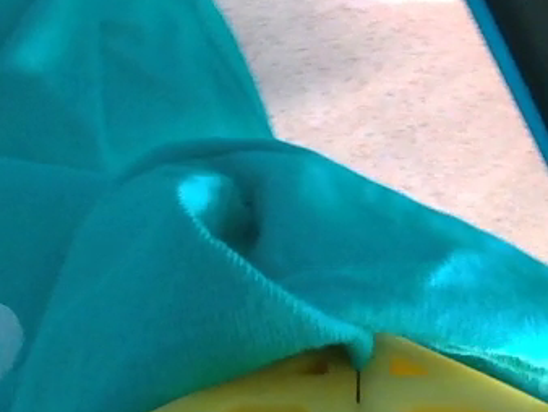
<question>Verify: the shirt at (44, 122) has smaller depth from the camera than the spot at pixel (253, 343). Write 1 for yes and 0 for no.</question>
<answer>0</answer>
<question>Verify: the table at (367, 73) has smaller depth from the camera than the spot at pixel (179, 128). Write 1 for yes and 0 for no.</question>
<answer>0</answer>
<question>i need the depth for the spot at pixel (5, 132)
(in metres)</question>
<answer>Depth: 0.285 m.</answer>
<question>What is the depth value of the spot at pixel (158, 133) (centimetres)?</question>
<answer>34.9 cm, roughly.</answer>
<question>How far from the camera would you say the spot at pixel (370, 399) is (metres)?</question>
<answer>Maybe 0.072 m.</answer>
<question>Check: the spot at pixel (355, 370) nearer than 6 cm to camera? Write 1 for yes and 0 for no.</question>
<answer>0</answer>
